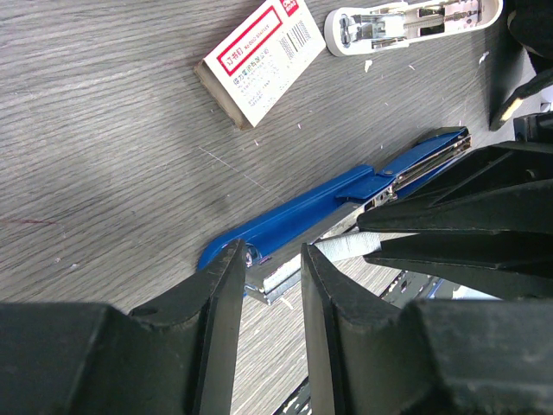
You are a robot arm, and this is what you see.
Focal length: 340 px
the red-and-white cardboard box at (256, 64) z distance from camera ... 0.16 metres
